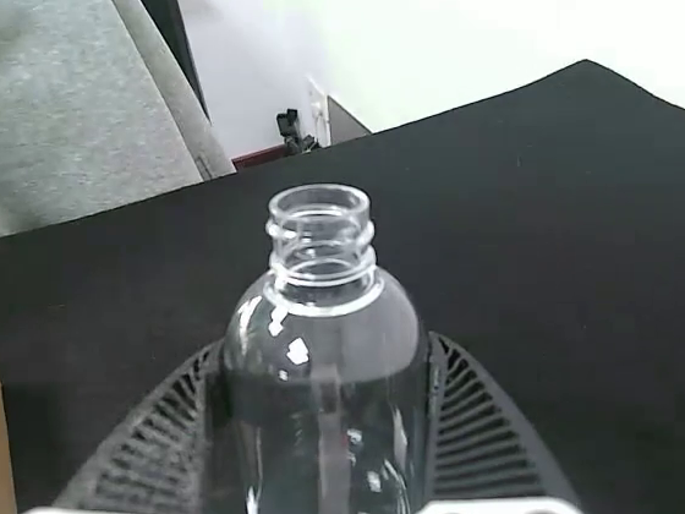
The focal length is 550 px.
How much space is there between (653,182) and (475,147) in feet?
0.411

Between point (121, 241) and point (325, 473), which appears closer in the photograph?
point (325, 473)

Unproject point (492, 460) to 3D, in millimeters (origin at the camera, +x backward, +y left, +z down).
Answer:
(-92, -25, 33)

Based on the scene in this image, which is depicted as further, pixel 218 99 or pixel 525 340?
pixel 218 99

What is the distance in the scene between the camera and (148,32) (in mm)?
464

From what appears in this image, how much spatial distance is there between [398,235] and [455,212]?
44mm

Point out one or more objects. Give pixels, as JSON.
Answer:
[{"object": "clear open-necked bottle", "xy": [318, 339]}]

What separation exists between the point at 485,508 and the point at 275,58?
55.45 inches

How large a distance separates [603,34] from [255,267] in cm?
37.3

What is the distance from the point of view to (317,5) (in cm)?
107.2

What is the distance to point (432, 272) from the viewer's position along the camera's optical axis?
1.110ft

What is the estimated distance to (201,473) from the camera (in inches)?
3.71

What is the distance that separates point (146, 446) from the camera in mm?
97

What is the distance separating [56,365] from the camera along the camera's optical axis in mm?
329

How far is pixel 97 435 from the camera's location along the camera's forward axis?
0.941ft

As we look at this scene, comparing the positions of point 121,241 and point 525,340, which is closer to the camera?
point 525,340

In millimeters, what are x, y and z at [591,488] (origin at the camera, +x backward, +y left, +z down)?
(-231, -102, 95)

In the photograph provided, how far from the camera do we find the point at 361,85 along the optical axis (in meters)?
1.008
